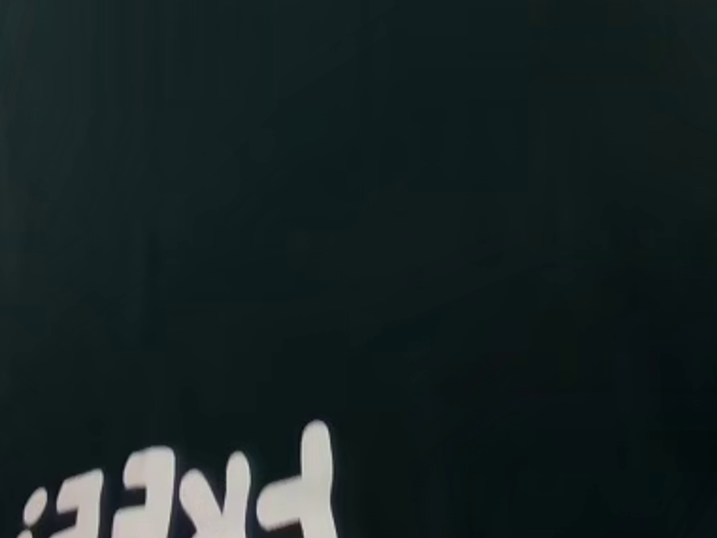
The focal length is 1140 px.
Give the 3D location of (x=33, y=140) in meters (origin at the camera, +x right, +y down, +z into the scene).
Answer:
(-0.144, -0.057, 0.523)

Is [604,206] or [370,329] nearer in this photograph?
[604,206]

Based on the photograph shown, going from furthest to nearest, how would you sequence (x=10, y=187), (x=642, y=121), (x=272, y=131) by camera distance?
(x=10, y=187) > (x=272, y=131) > (x=642, y=121)

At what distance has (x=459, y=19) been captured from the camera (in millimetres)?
339

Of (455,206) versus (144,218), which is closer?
(455,206)

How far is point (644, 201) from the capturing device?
0.899ft

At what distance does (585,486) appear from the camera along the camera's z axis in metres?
0.265

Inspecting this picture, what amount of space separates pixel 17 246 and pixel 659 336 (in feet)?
1.084

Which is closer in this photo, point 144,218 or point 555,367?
point 555,367

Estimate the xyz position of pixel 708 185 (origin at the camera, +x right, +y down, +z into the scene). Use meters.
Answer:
(0.081, -0.019, 0.262)

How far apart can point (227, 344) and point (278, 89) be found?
0.089 metres

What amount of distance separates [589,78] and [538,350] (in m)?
0.072

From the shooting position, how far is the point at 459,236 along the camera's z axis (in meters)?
0.317

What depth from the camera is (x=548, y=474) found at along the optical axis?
0.898ft

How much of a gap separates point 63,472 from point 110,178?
0.117 metres

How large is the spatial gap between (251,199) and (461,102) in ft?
0.308

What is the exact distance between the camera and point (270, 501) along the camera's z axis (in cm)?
34.6

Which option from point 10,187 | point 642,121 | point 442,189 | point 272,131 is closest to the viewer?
point 642,121

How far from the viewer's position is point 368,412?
1.067 feet

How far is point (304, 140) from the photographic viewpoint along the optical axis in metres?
0.379

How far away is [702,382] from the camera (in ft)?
0.820

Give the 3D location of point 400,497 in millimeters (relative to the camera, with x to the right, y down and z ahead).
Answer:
(11, 62, 307)
